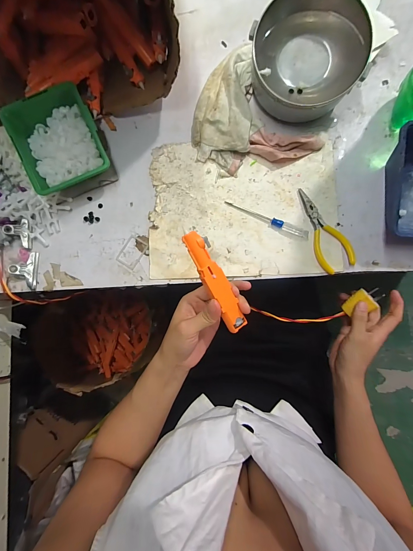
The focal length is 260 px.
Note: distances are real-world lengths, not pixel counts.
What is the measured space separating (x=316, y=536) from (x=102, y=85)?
57.5cm

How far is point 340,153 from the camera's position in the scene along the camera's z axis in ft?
1.24

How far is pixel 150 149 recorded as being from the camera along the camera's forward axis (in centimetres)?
39.7

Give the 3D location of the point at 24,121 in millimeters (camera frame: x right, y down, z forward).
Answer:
(-259, -219, 365)

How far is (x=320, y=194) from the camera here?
1.229 feet

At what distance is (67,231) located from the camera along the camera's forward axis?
15.44 inches

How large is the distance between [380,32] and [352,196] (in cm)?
23.2

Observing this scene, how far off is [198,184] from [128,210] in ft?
0.37

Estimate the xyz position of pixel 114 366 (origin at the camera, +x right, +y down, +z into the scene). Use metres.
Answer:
(-0.299, 0.296, 0.833)

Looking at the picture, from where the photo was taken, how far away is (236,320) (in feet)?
0.95

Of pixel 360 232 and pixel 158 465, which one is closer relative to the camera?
pixel 158 465

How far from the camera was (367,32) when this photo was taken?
12.30 inches

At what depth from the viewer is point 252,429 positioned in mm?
277

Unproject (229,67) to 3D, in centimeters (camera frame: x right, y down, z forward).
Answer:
(3.3, -29.9, 36.9)

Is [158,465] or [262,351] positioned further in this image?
[262,351]

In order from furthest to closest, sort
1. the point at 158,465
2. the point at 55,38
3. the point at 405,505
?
the point at 55,38 > the point at 405,505 > the point at 158,465

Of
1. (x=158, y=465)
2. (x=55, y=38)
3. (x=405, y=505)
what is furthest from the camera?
(x=55, y=38)

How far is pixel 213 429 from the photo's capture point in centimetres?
28.5

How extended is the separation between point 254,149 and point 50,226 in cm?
32.6

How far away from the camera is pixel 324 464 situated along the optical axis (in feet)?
0.83

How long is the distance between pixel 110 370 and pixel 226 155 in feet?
2.43

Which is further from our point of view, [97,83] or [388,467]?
[97,83]

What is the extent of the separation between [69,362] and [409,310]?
1.23 meters
